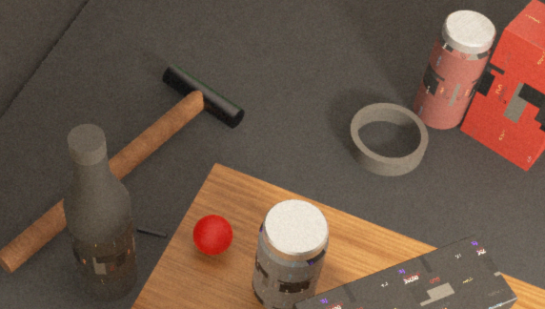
From this vantage point, how far off is the jar at [290, 255]? In centimetres, please. Return JSON.
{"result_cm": 71.3}

Identify whichever of the ball at [212, 235] and the spot at [304, 11] lies farther from the camera. Return JSON.
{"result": "spot at [304, 11]"}

How far into the scene is the spot at [506, 18], counting from the camera? In centimetres, please. Return JSON.
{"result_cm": 111.4}

Could you work out the distance between the jar at [290, 255] and the bottle at [99, 219]? In centimetres, please. Return JSON.
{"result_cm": 17.3}

Depth-wise, which is further back, the spot at [368, 288] or the bottle at [99, 219]? Return JSON.
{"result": "bottle at [99, 219]"}

Is the spot at [501, 20] farther from the camera than the spot at [439, 59], or is it the other way around? Return JSON.
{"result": "spot at [501, 20]"}

I want to know how far the spot at [513, 111] is from the camera. In centimetres, please. Return JSON.
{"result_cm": 90.6}

